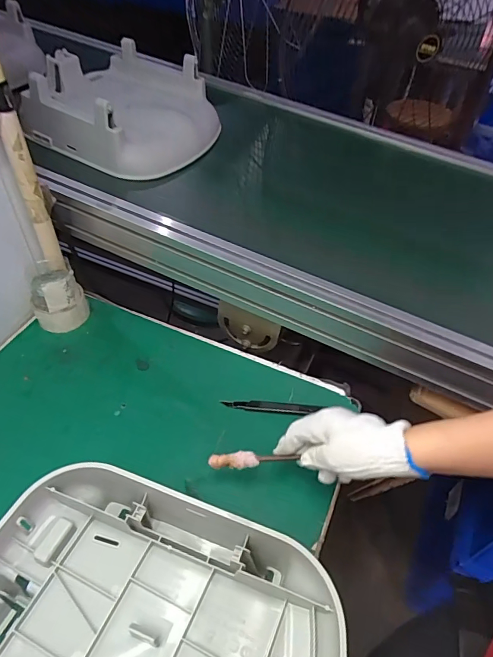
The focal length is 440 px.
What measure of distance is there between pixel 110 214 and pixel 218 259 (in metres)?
0.18

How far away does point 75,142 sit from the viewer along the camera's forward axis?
71.6 centimetres

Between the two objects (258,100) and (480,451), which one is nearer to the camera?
(480,451)

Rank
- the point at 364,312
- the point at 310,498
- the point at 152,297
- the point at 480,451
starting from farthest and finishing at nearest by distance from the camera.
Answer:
the point at 152,297
the point at 364,312
the point at 310,498
the point at 480,451

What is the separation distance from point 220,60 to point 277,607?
1.34 m

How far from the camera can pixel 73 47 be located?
3.461 feet

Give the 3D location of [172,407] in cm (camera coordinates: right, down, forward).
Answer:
(-10.6, 11.4, 62.3)

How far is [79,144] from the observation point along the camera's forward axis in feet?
2.35

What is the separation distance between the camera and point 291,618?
1.303ft

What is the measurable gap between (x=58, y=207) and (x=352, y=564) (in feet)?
3.93

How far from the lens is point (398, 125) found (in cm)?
174.2

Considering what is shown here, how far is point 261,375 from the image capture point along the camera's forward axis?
0.66m

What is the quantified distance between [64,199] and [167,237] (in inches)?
6.99

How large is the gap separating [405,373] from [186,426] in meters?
0.32

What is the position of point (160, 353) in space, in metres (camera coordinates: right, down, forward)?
(-0.135, 0.039, 0.681)

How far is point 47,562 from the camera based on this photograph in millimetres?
408

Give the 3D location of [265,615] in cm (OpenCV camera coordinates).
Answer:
(1.7, 26.1, 39.6)

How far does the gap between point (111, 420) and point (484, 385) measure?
504 mm

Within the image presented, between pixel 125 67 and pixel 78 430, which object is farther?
pixel 125 67

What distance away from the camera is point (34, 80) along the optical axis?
2.212 feet

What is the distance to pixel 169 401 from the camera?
62.8 centimetres

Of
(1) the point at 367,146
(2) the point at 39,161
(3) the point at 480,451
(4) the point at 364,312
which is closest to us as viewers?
(3) the point at 480,451

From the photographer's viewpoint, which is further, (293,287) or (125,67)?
(125,67)
